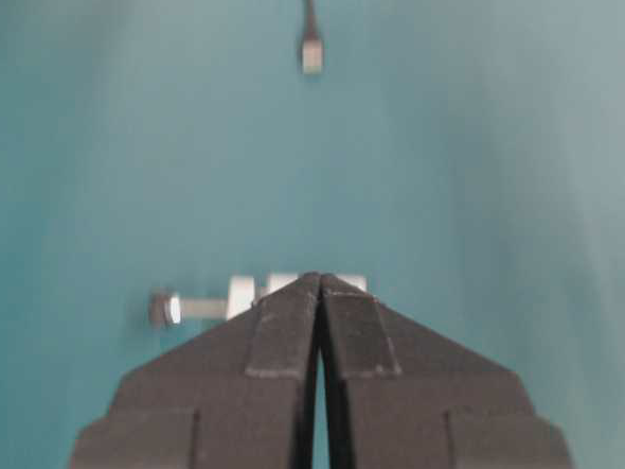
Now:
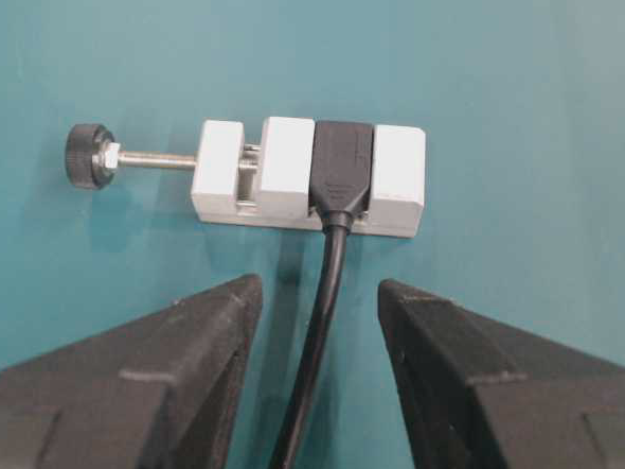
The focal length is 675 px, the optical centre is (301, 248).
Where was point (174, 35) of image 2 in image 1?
[204, 212]
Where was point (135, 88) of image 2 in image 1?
[181, 250]
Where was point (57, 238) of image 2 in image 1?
[141, 352]
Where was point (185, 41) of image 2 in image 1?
[212, 216]
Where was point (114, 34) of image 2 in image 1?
[165, 213]
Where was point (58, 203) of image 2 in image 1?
[140, 329]
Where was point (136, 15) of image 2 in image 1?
[178, 199]
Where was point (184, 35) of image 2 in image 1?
[211, 212]
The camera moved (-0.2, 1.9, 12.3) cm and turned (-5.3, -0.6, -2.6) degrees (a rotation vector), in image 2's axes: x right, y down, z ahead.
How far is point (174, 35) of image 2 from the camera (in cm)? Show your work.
Match in image 1: (204, 212)
Lens distortion: small
Without the rotation = (204, 212) rotated by (5.3, 0.6, 2.6) degrees = (213, 145)
Shift in y = 145 − 35 = 110 px
Pixels from centre = 145 − 248 = -103 px
Depth = (focal length × move down − pixels from centre × move ahead) / shift = (675 × 1.9 − (-103) × 12.3) / 110 = (1282.5 − (-1266.9)) / 110 = 2549.4 / 110 = 23.2 cm
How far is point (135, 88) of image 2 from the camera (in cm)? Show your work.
Match in image 1: (181, 250)
Lens distortion: small
Without the rotation = (181, 250) rotated by (5.3, 0.6, 2.6) degrees = (189, 182)
Shift in y = 182 − 88 = 94 px
Pixels from centre = 182 − 248 = -66 px
Depth = (focal length × move down − pixels from centre × move ahead) / shift = (675 × 1.9 − (-66) × 12.3) / 94 = (1282.5 − (-811.8)) / 94 = 2094.3 / 94 = 22.3 cm
